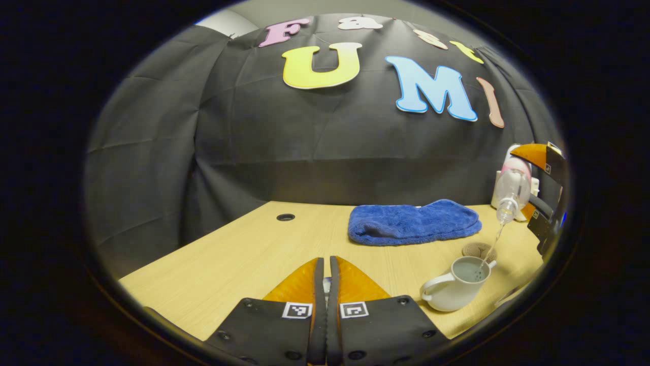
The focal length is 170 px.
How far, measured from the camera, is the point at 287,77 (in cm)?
50.0

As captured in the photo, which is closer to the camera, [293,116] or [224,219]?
[293,116]

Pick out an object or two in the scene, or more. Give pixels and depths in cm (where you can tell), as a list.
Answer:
- coaster [479, 250]
- teapot [457, 283]
- blue towel [414, 222]: 34.0 cm
- table [244, 254]: 27.6 cm

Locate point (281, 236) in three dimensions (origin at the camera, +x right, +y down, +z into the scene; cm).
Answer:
(-10.5, 13.5, 37.0)

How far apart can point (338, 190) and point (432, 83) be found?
0.64m

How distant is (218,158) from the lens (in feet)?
2.02

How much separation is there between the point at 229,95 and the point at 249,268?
0.76 meters

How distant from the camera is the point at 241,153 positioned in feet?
1.98

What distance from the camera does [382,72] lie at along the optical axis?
0.46 metres

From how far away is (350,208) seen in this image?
56.9 centimetres

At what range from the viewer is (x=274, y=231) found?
397 millimetres

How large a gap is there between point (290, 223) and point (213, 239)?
225mm

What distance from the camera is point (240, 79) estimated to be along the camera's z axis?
1.674 feet

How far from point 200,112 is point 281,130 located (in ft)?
1.68

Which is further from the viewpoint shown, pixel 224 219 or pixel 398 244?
pixel 224 219

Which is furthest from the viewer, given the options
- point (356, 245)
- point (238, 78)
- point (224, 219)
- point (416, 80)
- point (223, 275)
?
point (224, 219)

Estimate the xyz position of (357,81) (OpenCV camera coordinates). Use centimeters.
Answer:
(12.4, -45.3, 48.5)

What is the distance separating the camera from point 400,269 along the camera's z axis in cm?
22.3
